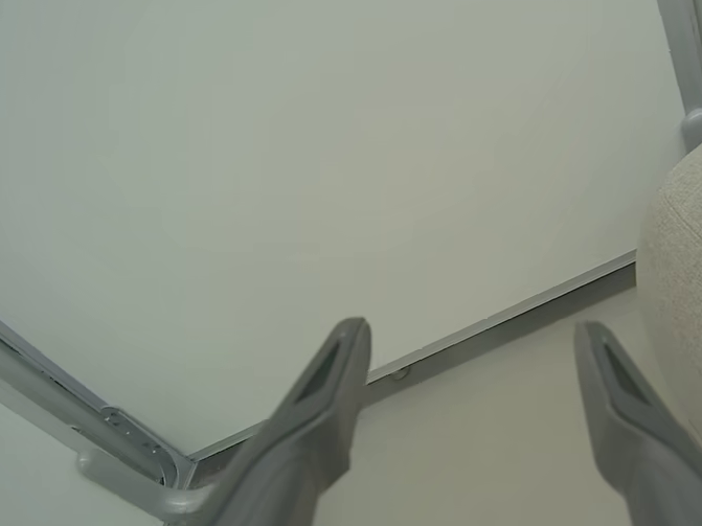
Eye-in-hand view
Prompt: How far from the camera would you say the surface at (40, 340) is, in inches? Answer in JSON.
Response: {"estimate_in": 32.8}

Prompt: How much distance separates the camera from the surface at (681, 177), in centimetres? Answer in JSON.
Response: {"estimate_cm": 34.7}

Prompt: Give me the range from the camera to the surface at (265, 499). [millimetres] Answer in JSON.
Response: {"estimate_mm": 72}

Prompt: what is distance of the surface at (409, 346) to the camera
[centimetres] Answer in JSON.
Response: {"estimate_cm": 79.9}

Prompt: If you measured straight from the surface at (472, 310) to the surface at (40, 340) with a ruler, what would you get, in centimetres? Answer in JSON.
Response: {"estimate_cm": 63.6}

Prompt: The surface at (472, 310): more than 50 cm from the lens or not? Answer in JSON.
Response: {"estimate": true}

